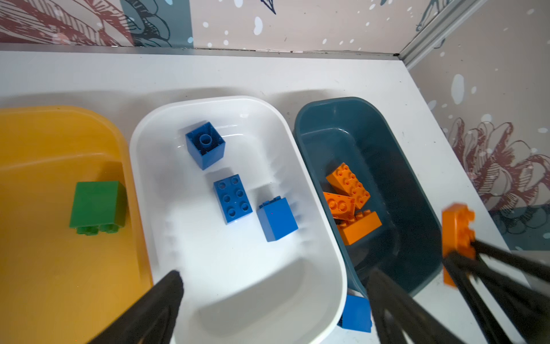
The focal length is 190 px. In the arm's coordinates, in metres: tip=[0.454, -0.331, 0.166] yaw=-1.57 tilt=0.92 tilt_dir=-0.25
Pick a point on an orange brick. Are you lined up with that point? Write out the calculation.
Orange brick: at (341, 203)
Going straight down, the gripper lands at: (230, 268)
Error right in the image: about 0.145 m
Error up in the image: about 0.077 m
Image right, in the arm's axes = (cos(yaw), sin(yaw)) = (cos(-1.57), sin(-1.57)) = (0.001, -1.000)
Image up, in the arm's axes = (-sin(yaw), cos(yaw)) = (1.000, 0.001)
Move = error right * image right + error up * image up = 0.145 * (0.001, -1.000) + 0.077 * (1.000, 0.001) = (0.077, -0.145) m
Target = tip + move = (0.454, -0.331) + (0.077, -0.145) = (0.531, -0.476) m
Length of the move = sqrt(0.077^2 + (-0.145)^2) = 0.164 m
Lined up (within 0.02 m)? 0.164 >= 0.02, so no
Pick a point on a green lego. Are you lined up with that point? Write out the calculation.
Green lego: at (100, 201)
Going straight down, the gripper lands at: (230, 268)
Error right in the image: about -0.127 m
Error up in the image: about 0.054 m
Image right, in the arm's axes = (cos(yaw), sin(yaw)) = (cos(-1.57), sin(-1.57)) = (0.001, -1.000)
Image up, in the arm's axes = (-sin(yaw), cos(yaw)) = (1.000, 0.001)
Move = error right * image right + error up * image up = -0.127 * (0.001, -1.000) + 0.054 * (1.000, 0.001) = (0.054, 0.127) m
Target = tip + move = (0.454, -0.331) + (0.054, 0.127) = (0.508, -0.204) m
Length of the move = sqrt(0.054^2 + 0.127^2) = 0.138 m
Lined up (within 0.02 m)? 0.138 >= 0.02, so no
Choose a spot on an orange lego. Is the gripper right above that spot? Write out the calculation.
Orange lego: at (342, 179)
Going straight down, the gripper lands at: (230, 268)
Error right in the image: about 0.153 m
Error up in the image: about 0.111 m
Image right, in the arm's axes = (cos(yaw), sin(yaw)) = (cos(-1.57), sin(-1.57)) = (0.001, -1.000)
Image up, in the arm's axes = (-sin(yaw), cos(yaw)) = (1.000, 0.001)
Move = error right * image right + error up * image up = 0.153 * (0.001, -1.000) + 0.111 * (1.000, 0.001) = (0.111, -0.153) m
Target = tip + move = (0.454, -0.331) + (0.111, -0.153) = (0.565, -0.484) m
Length of the move = sqrt(0.111^2 + (-0.153)^2) = 0.189 m
Lined up (within 0.02 m)? 0.189 >= 0.02, so no
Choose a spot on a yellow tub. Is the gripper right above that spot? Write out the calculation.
Yellow tub: at (73, 278)
Going straight down, the gripper lands at: (230, 268)
Error right in the image: about -0.142 m
Error up in the image: about -0.006 m
Image right, in the arm's axes = (cos(yaw), sin(yaw)) = (cos(-1.57), sin(-1.57)) = (0.001, -1.000)
Image up, in the arm's axes = (-sin(yaw), cos(yaw)) = (1.000, 0.001)
Move = error right * image right + error up * image up = -0.142 * (0.001, -1.000) + (-0.006) * (1.000, 0.001) = (-0.006, 0.142) m
Target = tip + move = (0.454, -0.331) + (-0.006, 0.142) = (0.448, -0.189) m
Length of the move = sqrt((-0.006)^2 + 0.142^2) = 0.142 m
Lined up (within 0.02 m)? 0.142 >= 0.02, so no
